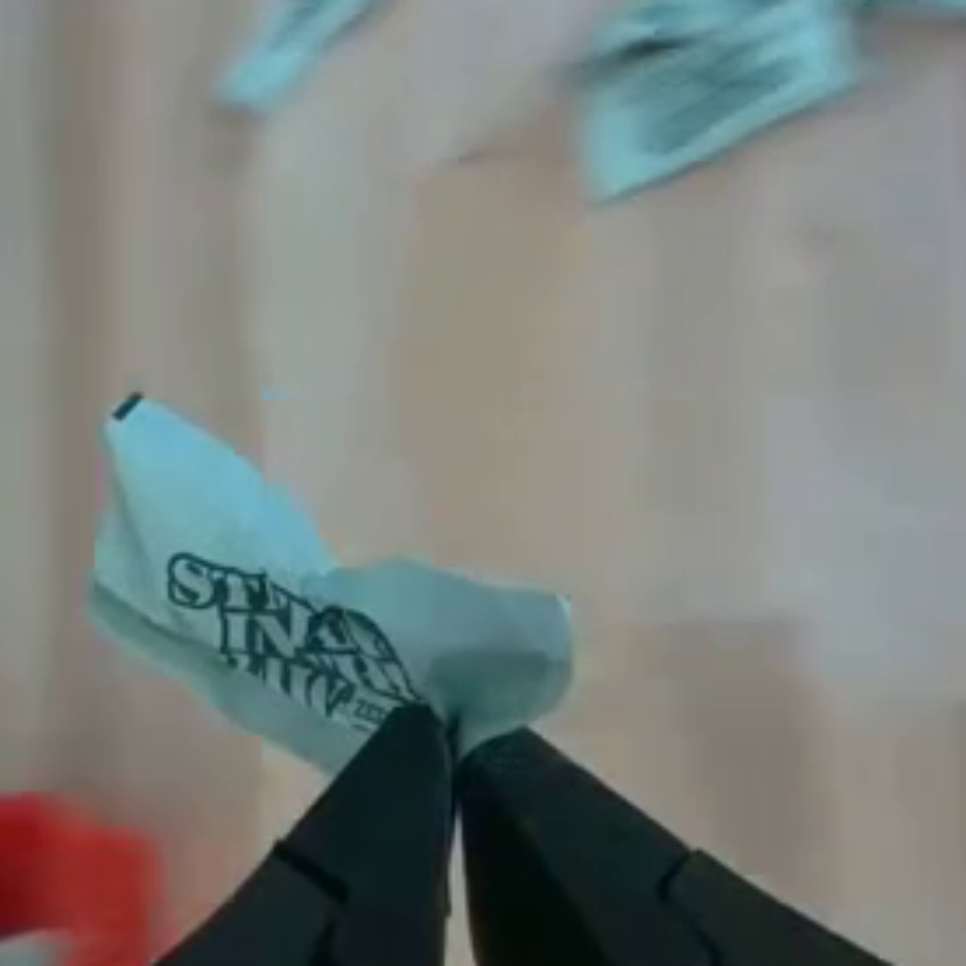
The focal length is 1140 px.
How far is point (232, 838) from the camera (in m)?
0.297
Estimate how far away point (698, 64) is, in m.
0.267
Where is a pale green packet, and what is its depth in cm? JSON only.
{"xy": [691, 96], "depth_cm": 26.7}
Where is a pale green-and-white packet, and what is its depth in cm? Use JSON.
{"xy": [316, 645], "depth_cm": 11.5}
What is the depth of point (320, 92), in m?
0.313
